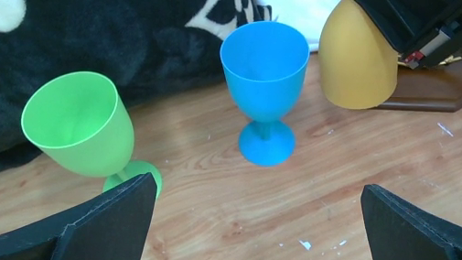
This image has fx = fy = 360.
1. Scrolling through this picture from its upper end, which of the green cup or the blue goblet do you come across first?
the blue goblet
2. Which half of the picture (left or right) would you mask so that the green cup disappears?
left
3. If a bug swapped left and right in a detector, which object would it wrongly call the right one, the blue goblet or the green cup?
the green cup
